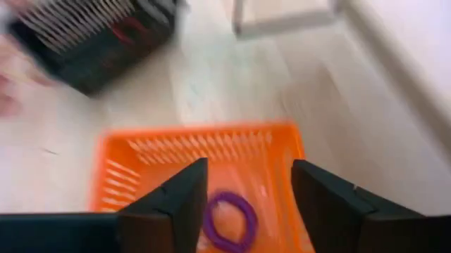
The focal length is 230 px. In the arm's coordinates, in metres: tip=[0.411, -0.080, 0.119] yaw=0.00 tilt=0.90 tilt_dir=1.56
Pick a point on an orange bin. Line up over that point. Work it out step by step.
Orange bin: pixel (251, 151)
Spot straight below the gripper: (237, 211)
Error right in the picture ~ 0.014 m
Error up in the picture ~ 0.053 m
Picture right, in the arm's axes = (cos(yaw), sin(yaw)) = (cos(0.00), sin(0.00)) = (1.000, 0.000)
Picture up, in the arm's axes = (-sin(yaw), cos(yaw)) = (0.000, 1.000)
Move = error right * picture right + error up * picture up = 0.014 * (1.000, 0.000) + 0.053 * (0.000, 1.000) = (0.014, 0.053) m
Goal = tip + move = (0.411, -0.080) + (0.014, 0.053) = (0.425, -0.027) m
Distance to move = sqrt(0.014**2 + 0.053**2) = 0.055 m
Lined up before the move (within 0.02 m)? 0.055 >= 0.02, so no
